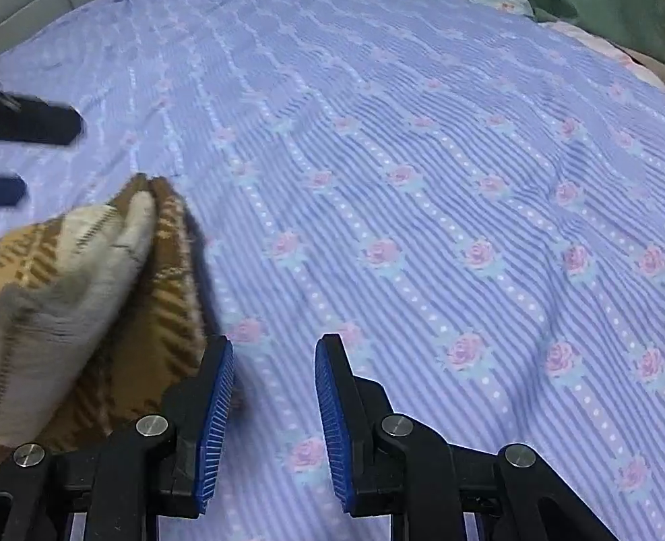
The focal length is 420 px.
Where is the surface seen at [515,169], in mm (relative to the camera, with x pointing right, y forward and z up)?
(140, 287, 72)

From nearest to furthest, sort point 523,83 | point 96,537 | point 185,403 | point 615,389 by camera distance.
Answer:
point 96,537, point 185,403, point 615,389, point 523,83

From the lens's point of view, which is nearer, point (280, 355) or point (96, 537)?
point (96, 537)

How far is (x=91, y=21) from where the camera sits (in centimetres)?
99.7

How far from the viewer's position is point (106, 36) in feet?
2.779

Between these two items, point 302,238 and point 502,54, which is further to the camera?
point 502,54

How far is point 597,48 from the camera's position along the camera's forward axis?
0.766 metres

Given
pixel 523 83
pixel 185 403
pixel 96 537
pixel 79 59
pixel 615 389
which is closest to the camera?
pixel 96 537

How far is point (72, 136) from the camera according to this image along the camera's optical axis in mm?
133

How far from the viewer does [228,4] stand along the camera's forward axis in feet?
2.373

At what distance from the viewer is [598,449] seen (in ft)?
0.576

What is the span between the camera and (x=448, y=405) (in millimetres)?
204

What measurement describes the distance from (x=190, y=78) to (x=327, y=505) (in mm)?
519

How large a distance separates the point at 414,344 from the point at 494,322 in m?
0.048

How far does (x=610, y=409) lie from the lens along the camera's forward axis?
18.5 centimetres

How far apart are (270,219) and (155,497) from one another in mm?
256

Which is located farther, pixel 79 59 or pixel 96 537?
pixel 79 59

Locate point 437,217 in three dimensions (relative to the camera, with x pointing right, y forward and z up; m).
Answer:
(0.072, 0.276, 0.035)

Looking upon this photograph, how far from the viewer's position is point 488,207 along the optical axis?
0.274 m

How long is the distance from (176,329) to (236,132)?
0.237 metres

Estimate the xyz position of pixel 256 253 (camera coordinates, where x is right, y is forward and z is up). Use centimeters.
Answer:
(-5.3, 29.0, 1.2)

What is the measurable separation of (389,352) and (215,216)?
0.579 feet

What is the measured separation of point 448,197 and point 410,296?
8.4cm
